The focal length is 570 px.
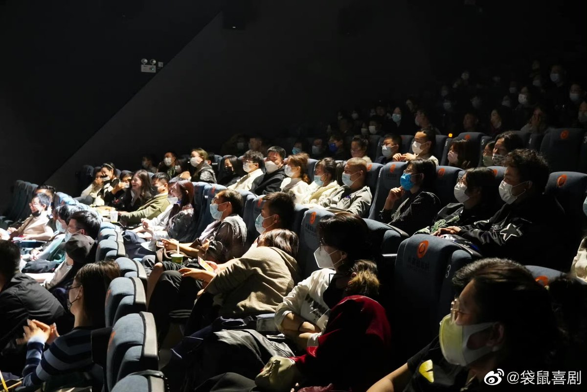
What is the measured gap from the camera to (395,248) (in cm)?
220

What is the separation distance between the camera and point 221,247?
11.3 ft

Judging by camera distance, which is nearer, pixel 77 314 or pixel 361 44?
pixel 77 314

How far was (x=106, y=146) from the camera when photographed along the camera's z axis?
8.20m

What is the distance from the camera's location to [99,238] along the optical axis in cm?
329

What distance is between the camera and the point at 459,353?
4.21 ft

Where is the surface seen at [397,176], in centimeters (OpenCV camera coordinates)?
(65, -12, 354)

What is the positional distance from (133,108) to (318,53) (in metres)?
2.87

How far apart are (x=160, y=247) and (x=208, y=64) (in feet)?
16.8

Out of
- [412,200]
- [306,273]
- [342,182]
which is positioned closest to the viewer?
[306,273]

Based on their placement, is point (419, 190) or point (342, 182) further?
point (342, 182)

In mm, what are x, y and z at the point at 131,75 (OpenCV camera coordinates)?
(-2443, -1826, 8641)

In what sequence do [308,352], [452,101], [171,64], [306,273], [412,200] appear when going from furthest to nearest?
[171,64] > [452,101] > [412,200] > [306,273] > [308,352]

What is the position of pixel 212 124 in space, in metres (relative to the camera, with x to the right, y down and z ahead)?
(-1.21, -1.07, 8.55)

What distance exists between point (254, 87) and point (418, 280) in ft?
23.4

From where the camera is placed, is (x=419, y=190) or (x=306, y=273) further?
(x=419, y=190)

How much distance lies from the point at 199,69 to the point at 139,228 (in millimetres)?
3960

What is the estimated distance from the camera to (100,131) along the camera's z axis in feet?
26.8

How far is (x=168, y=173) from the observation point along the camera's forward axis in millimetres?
7086

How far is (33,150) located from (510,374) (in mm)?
8447

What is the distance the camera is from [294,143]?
23.3 feet

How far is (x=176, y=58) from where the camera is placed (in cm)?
823

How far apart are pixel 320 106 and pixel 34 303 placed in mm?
6698
